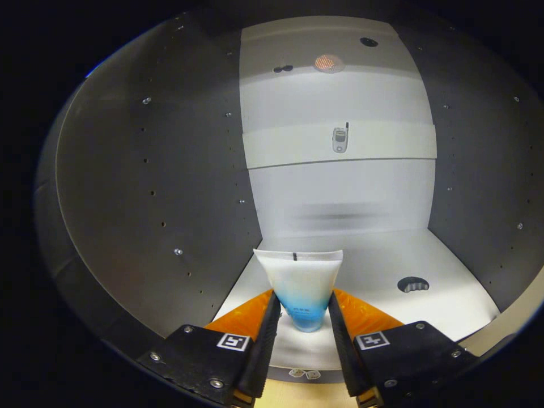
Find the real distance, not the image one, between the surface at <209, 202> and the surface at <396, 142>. 30 cm
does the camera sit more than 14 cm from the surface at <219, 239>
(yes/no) yes
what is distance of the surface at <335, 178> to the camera 29 cm
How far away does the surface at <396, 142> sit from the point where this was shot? 24 cm
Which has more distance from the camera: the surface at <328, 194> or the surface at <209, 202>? the surface at <328, 194>
